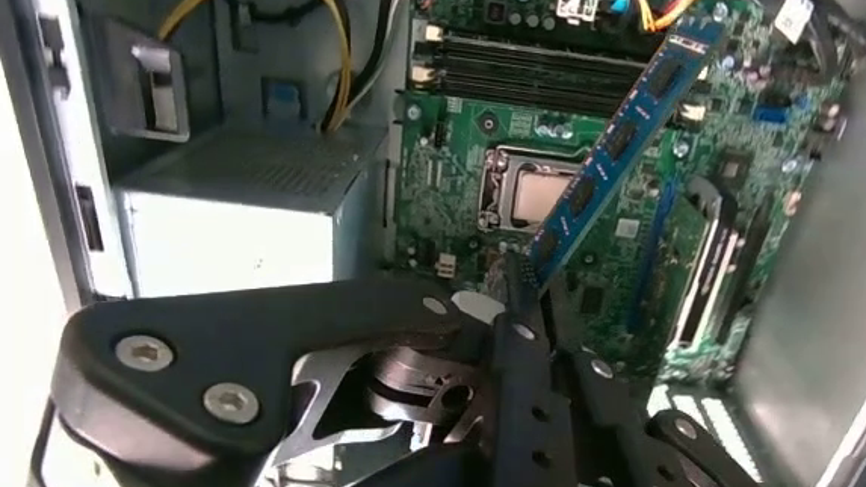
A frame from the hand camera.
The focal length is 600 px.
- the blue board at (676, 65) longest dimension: 7.6 cm
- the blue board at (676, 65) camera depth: 14.7 cm
